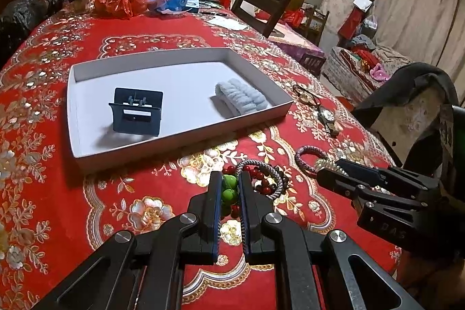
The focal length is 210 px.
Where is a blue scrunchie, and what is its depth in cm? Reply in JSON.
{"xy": [240, 97], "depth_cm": 31.2}
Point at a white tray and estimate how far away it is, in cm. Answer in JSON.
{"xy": [78, 113], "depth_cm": 24.9}
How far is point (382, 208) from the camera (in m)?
0.110
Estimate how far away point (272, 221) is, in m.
0.074
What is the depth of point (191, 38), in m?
0.542
